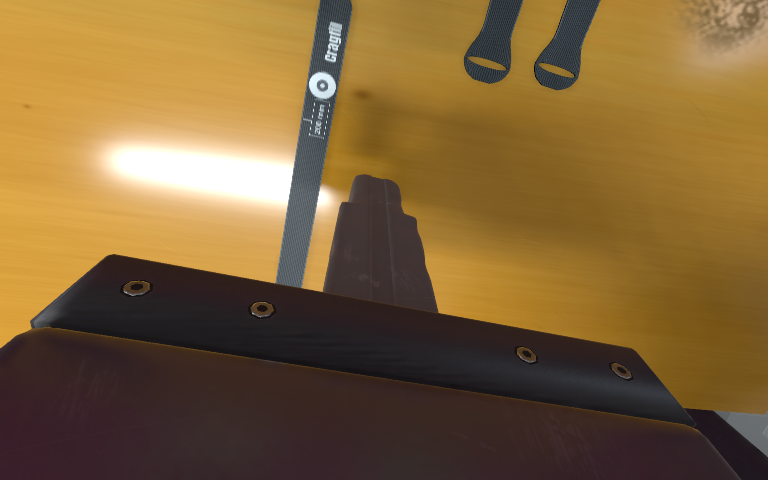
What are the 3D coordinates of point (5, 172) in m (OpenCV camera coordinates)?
(-0.199, -0.036, 0.202)

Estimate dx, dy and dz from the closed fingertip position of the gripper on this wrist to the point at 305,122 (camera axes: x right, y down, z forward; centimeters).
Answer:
(-3.6, -4.3, 1.9)

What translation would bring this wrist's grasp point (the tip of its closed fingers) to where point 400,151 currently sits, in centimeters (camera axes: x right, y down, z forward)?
(1.5, -3.0, 2.9)

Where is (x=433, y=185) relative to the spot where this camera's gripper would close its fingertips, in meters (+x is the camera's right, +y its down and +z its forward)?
(0.034, -0.012, 0.036)

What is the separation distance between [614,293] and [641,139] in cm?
9.9

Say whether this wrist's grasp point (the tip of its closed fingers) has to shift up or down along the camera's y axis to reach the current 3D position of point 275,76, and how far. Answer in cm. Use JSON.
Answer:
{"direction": "up", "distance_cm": 6.4}

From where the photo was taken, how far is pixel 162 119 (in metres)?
0.20

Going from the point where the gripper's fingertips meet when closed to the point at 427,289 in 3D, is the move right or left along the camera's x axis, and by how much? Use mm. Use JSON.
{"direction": "right", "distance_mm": 18}

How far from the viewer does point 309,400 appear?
53 millimetres

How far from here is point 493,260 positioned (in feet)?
0.79

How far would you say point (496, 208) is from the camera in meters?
0.23

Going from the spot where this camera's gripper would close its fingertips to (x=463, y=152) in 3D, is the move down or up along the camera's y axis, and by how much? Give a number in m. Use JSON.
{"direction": "up", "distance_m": 0.030}

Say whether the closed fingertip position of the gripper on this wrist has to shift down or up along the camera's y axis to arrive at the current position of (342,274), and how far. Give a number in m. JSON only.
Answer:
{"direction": "down", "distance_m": 0.028}

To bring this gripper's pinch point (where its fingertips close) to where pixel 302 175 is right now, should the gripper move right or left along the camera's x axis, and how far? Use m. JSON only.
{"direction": "left", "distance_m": 0.039}

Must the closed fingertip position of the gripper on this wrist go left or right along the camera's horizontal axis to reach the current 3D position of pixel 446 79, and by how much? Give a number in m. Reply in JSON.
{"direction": "right", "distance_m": 0.039}

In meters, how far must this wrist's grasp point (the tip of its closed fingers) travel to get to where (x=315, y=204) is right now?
0.05

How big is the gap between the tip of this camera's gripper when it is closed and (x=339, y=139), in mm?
47

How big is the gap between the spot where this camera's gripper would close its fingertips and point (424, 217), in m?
0.05

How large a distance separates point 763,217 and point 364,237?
10.81 inches

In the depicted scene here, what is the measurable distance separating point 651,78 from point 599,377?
206mm
